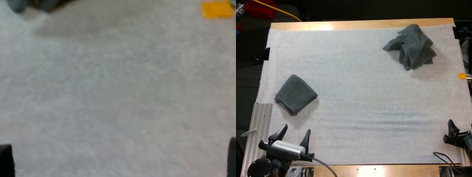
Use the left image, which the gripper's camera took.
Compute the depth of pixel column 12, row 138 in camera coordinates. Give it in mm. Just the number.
360
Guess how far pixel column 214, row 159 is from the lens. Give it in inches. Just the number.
12.7
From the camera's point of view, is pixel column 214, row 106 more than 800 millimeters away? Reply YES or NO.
NO
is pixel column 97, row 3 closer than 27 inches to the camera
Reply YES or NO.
YES
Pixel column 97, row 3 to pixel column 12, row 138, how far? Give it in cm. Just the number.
21.7
